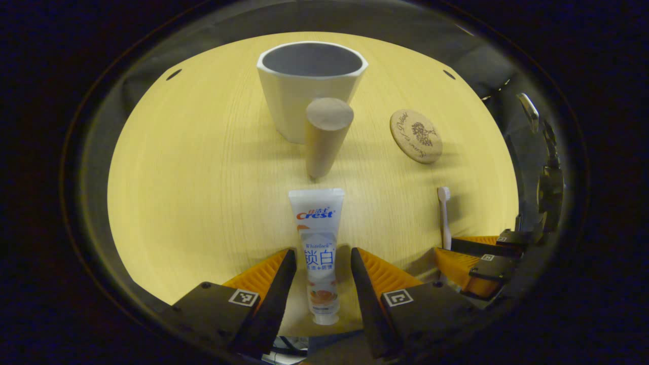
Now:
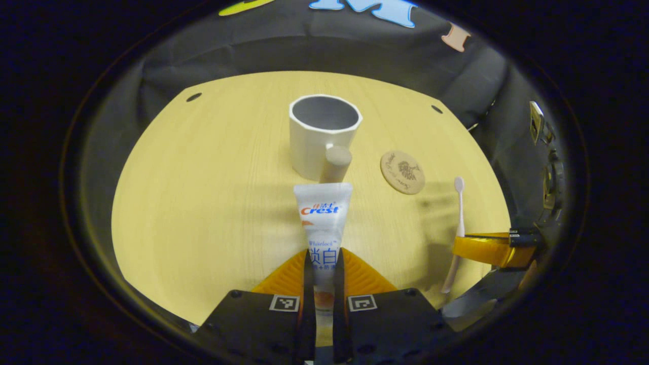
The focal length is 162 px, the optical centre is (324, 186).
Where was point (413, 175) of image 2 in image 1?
[430, 140]
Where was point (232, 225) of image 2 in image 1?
[215, 206]
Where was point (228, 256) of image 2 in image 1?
[215, 241]
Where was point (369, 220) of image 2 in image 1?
[377, 193]
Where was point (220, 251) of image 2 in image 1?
[207, 236]
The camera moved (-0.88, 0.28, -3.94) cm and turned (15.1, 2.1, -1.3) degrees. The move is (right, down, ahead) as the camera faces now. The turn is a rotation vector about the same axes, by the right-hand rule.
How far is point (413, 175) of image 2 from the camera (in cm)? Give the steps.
Match in image 1: (430, 140)
Lens distortion: too large to triangulate
Depth ≈ 24.2 cm
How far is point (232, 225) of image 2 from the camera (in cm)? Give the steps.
Match in image 1: (215, 206)
Lens distortion: too large to triangulate
Depth ≈ 16.2 cm
